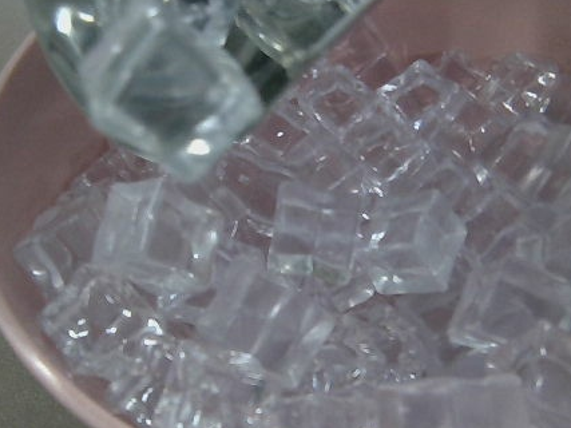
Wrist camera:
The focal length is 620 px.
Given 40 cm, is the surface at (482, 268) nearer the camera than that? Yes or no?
yes
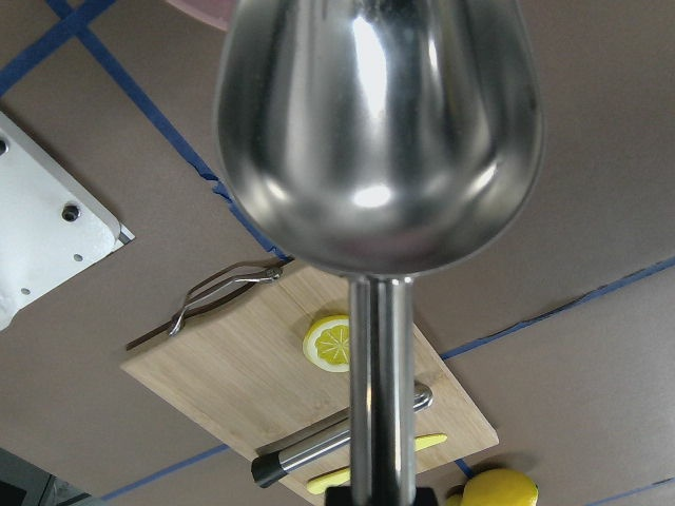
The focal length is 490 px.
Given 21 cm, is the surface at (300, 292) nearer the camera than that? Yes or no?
no
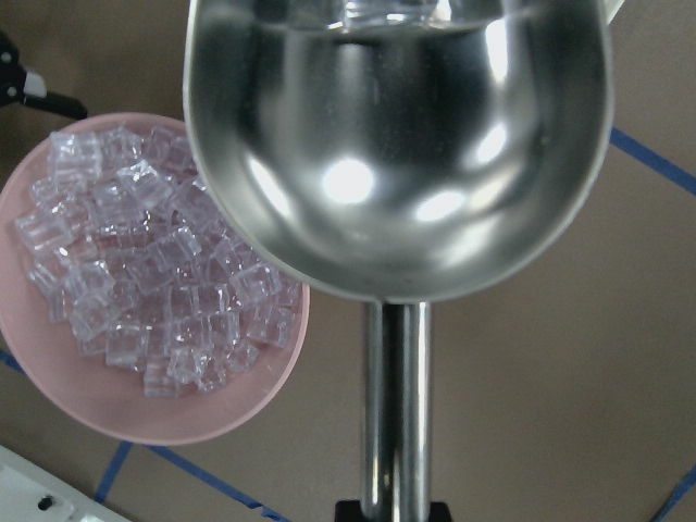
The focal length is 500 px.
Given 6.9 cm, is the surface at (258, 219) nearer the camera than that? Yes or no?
no
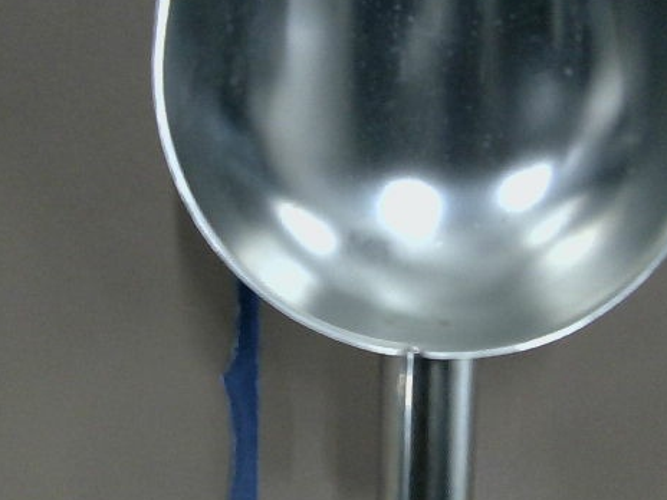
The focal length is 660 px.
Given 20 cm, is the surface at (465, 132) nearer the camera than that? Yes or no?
yes
